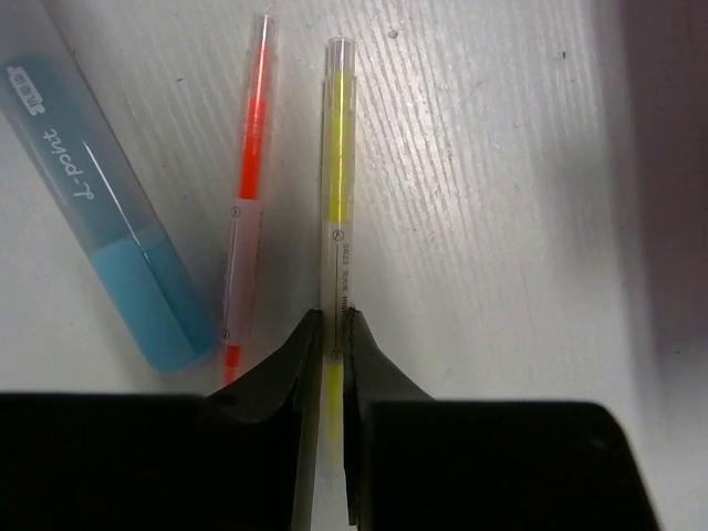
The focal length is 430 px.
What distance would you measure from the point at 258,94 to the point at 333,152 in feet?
0.093

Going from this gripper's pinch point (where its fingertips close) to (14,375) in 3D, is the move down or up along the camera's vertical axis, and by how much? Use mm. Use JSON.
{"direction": "down", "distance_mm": 20}

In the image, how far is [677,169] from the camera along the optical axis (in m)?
0.145

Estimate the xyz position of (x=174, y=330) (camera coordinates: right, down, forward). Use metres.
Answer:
(-0.056, 0.018, 0.134)

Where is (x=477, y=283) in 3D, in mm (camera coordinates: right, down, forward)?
(43, 4, 151)

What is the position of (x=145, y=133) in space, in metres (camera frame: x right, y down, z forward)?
(-0.064, -0.043, 0.133)

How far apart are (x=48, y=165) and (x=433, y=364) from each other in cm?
13.7

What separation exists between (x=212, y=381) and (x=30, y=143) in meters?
0.092

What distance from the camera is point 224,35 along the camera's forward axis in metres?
0.127

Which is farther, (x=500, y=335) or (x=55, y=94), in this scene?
(x=500, y=335)

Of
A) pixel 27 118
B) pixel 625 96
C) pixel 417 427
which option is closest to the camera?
pixel 417 427

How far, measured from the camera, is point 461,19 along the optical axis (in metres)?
0.130

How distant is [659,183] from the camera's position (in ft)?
0.479

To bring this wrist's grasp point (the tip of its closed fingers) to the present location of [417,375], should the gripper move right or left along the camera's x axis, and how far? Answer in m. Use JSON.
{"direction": "right", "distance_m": 0.029}

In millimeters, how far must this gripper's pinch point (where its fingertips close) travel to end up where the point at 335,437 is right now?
48

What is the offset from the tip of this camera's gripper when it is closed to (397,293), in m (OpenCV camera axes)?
(0.021, -0.009, 0.001)

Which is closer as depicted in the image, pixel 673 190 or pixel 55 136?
pixel 55 136

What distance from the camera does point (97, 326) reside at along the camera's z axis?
0.482 feet

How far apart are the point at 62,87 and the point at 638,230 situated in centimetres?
18.7

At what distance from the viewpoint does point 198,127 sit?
13.3cm

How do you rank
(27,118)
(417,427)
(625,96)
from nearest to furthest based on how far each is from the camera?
(417,427), (27,118), (625,96)

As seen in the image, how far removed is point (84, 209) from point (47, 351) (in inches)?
2.31

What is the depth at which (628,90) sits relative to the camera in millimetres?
138

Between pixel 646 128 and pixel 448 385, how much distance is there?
0.361ft

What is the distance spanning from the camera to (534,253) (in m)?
0.150

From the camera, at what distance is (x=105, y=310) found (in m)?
0.146
